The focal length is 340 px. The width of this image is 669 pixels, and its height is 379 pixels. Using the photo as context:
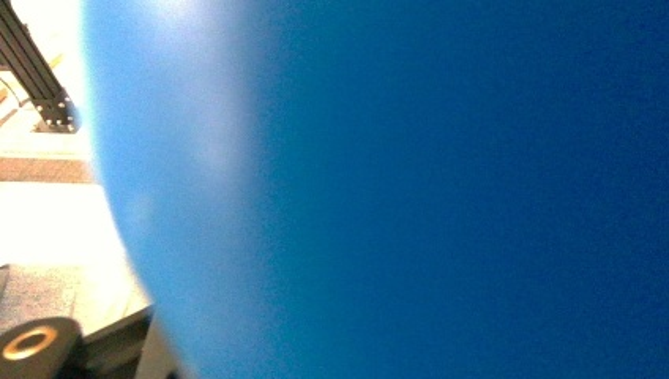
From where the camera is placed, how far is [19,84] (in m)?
1.260

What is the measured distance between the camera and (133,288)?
1.345 ft

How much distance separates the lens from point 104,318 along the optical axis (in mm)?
369

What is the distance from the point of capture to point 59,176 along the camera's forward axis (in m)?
1.186

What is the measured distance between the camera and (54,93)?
131.0cm

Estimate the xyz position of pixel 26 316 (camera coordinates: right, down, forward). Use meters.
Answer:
(-0.297, 0.123, 0.329)

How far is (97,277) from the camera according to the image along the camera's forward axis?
1.297ft

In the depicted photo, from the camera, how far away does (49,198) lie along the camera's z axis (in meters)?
1.095

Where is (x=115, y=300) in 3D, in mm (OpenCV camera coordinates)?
(-249, 128, 388)

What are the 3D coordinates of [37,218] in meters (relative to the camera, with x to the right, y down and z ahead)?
(-0.901, 0.090, 1.033)

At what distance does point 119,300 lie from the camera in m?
0.390

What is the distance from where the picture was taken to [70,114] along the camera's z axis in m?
1.351
